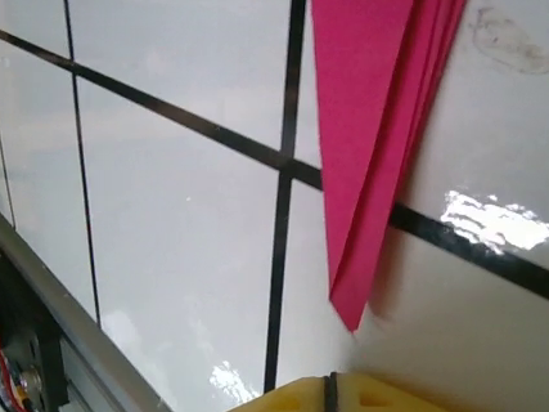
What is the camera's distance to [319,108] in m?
0.083

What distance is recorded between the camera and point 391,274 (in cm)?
8.1

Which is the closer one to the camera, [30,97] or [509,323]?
[509,323]

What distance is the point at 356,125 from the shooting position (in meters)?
0.077

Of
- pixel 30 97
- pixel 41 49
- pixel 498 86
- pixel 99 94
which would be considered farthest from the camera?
pixel 30 97

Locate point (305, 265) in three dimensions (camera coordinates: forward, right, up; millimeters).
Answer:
(98, 6, -12)

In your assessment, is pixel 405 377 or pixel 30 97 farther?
pixel 30 97

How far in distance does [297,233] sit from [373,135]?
29 mm

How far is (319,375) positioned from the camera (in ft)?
0.336

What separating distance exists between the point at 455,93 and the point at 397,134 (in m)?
0.010

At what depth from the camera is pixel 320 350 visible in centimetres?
10.0

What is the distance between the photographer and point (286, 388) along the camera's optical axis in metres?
0.083

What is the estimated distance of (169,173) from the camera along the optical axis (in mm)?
131

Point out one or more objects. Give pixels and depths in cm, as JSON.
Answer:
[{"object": "rail", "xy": [71, 313], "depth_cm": 22.4}]

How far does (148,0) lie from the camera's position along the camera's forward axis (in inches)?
4.73

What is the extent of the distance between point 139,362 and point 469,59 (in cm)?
15.5

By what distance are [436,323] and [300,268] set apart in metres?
0.031

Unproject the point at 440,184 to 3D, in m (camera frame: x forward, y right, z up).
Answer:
(0.071, 0.024, 0.003)
